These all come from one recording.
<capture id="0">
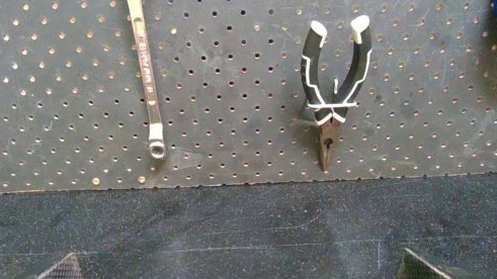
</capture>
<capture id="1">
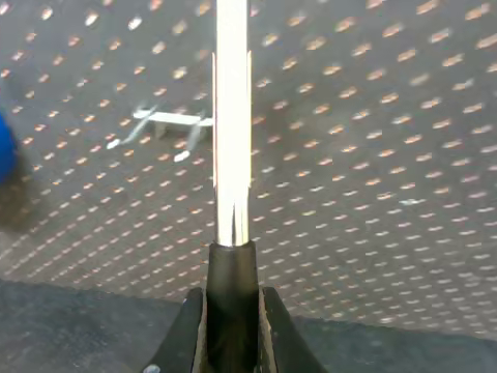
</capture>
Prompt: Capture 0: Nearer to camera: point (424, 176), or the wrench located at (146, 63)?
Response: the wrench located at (146, 63)

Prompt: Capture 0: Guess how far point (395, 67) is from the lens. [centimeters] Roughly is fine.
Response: 33 cm

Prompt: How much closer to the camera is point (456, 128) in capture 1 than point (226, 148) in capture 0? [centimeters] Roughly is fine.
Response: 14 cm

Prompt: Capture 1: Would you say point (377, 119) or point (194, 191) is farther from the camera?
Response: point (194, 191)

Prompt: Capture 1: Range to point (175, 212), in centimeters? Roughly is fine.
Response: 28 cm

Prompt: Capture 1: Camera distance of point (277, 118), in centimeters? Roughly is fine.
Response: 22 cm

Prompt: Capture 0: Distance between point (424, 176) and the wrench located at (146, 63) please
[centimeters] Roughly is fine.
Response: 33 cm

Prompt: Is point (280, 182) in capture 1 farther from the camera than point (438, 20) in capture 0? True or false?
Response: false

